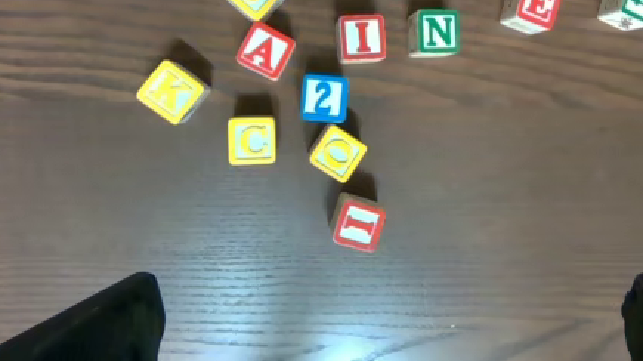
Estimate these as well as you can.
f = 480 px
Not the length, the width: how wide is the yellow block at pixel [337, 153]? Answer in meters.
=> About 0.031 meters.
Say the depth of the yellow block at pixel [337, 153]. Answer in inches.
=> About 12.7 inches.
